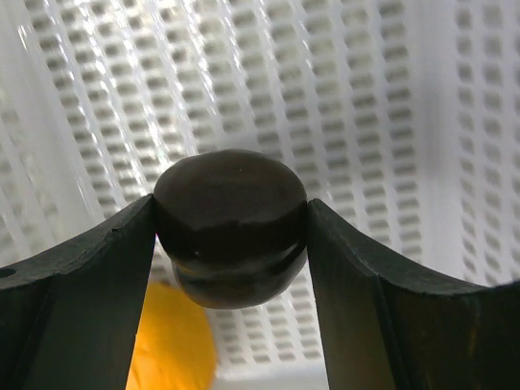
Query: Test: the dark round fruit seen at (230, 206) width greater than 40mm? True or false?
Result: true
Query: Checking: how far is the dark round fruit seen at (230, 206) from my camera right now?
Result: 134mm
